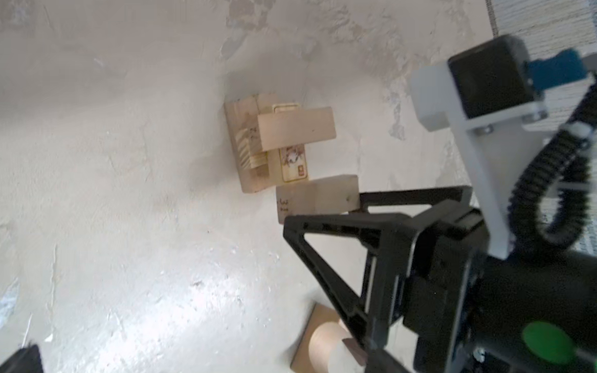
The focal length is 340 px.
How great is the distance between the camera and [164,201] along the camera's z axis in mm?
249

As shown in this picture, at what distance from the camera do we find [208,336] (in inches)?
10.96

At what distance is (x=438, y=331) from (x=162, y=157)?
0.620ft

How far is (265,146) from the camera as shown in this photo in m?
0.24

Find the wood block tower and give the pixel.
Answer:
(267,159)

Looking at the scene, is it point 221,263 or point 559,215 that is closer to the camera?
point 559,215

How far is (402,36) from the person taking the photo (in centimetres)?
47.3

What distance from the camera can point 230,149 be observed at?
0.953 feet

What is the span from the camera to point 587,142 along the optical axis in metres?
0.18

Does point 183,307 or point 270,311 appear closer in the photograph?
point 183,307

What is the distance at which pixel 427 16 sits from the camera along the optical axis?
515 millimetres

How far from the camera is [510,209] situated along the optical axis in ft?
0.60

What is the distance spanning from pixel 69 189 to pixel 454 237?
22.0cm

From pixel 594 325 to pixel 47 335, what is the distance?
268mm

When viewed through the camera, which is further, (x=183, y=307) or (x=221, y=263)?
(x=221, y=263)

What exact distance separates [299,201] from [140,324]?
139mm

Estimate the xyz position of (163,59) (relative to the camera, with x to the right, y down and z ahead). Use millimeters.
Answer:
(-105, -94, 246)

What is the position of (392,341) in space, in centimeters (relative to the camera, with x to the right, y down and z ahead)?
(9.2, 15.3, 44.0)
